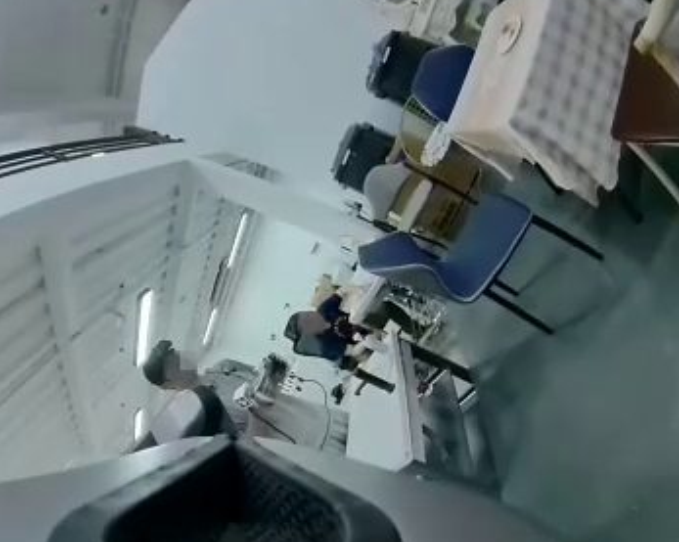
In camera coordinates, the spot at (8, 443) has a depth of 110 centimeters.
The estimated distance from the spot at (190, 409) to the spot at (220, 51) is 378 centimeters.
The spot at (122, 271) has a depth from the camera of 233 centimeters.
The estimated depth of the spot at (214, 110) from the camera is 300 centimeters.
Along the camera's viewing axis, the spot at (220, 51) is 271 centimeters out.
